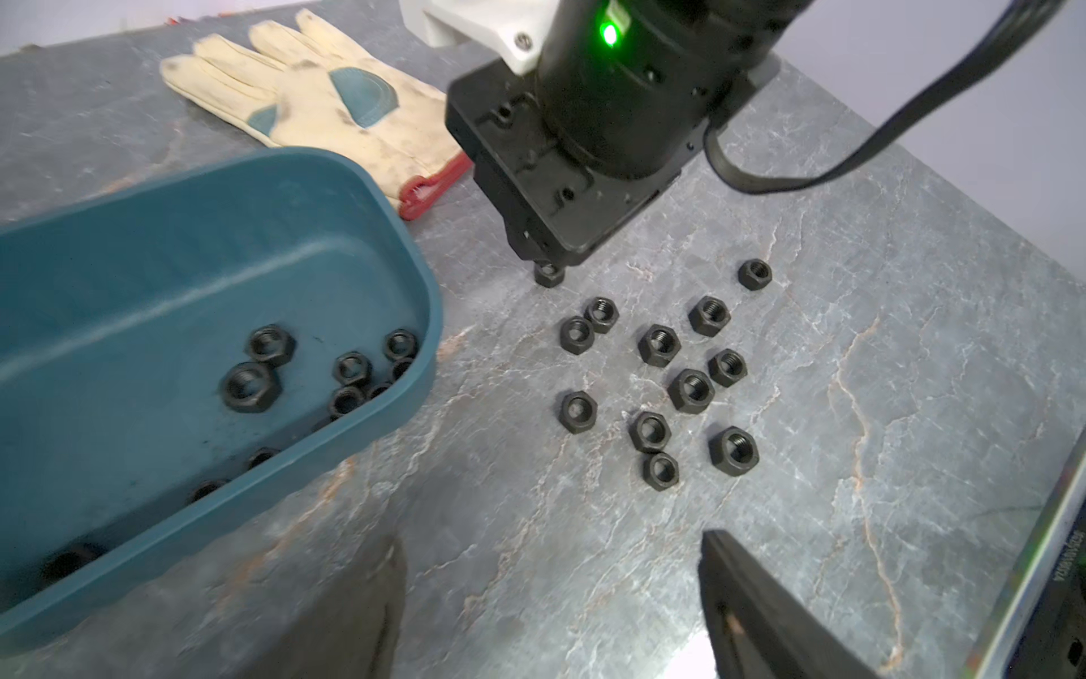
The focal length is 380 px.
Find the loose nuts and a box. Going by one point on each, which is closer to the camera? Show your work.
Loose nuts: at (660, 346), depth ≈ 26.1 cm
Box: at (176, 247), depth ≈ 21.4 cm
Depths: 21.4 < 26.1
Answer: box
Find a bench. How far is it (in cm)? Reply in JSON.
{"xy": [880, 383], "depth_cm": 27.5}
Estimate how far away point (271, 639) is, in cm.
17.1
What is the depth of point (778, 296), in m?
0.299
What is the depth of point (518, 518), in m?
0.206
